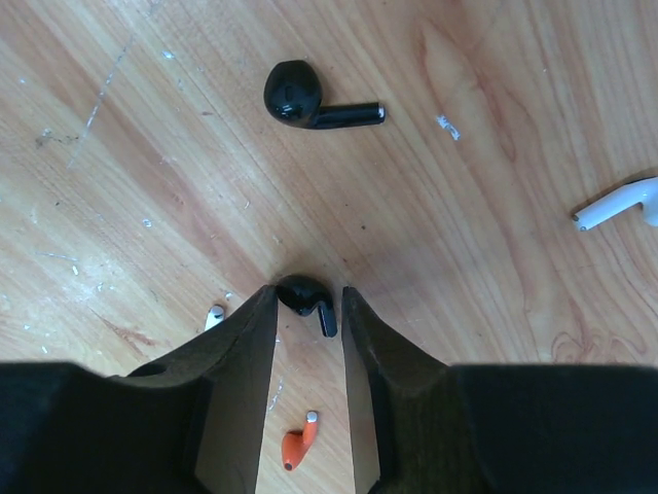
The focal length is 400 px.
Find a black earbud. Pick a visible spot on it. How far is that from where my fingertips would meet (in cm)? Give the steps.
Where the fingertips would meet: pixel (308, 297), depth ≈ 14.9 cm
Black earbud: pixel (293, 90), depth ≈ 10.3 cm
Forward = object depth - fingertip depth = 10.3 - 14.9 = -4.6 cm
Right of the fingertips ≈ -0.2 cm
Down from the fingertips ≈ -5.9 cm
Total distance = √(forward² + right² + down²) = √((-4.6)² + (-0.2)² + (-5.9)²) = 7.5 cm
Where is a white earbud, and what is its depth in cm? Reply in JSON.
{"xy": [643, 190], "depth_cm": 11.7}
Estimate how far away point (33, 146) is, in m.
0.125
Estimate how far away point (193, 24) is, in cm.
10.3
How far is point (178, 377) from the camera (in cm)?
6.8
